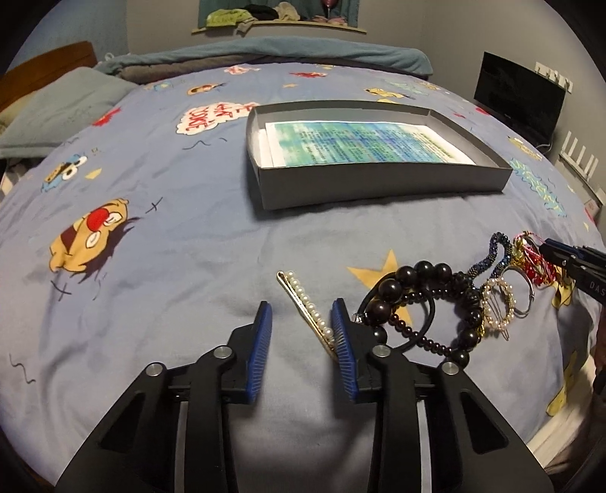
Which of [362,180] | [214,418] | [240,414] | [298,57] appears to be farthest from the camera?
[298,57]

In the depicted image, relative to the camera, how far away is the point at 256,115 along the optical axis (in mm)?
274

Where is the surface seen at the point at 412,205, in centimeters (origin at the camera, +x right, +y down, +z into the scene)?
(9.3, -3.8, 18.0)

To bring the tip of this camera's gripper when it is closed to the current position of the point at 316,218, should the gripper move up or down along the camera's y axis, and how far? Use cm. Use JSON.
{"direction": "up", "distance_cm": 5.8}

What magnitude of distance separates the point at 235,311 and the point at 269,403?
0.172 ft

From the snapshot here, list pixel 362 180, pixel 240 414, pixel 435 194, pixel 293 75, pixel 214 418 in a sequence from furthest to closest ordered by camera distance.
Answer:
pixel 293 75
pixel 435 194
pixel 362 180
pixel 240 414
pixel 214 418

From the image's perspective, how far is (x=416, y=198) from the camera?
0.186m

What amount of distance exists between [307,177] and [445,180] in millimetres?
131

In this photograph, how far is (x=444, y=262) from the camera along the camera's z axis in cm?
14.6

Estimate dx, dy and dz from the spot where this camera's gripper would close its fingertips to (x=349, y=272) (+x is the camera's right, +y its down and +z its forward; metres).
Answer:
(0.029, -0.022, 0.010)

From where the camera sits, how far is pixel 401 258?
0.485ft

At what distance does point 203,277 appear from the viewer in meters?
0.131

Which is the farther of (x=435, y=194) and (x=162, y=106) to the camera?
(x=162, y=106)

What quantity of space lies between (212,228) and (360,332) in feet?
0.417

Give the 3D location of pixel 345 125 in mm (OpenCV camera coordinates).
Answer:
(62, -179, 296)

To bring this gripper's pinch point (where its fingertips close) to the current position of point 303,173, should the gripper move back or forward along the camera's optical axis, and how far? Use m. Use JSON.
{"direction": "forward", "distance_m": 0.023}

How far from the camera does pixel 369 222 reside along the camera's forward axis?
6.56 inches

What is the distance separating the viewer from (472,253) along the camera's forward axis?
0.149 meters

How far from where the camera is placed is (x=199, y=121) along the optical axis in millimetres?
308

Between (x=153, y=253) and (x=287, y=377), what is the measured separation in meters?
0.120

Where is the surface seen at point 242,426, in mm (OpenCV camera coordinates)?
(-29, 85, 87)

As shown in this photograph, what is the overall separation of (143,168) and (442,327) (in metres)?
0.336

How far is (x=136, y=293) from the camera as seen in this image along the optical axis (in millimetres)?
118

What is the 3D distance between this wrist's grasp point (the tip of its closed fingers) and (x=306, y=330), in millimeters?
14

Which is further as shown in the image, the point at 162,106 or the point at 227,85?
the point at 227,85

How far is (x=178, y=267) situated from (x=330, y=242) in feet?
0.330

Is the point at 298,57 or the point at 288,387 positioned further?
the point at 298,57
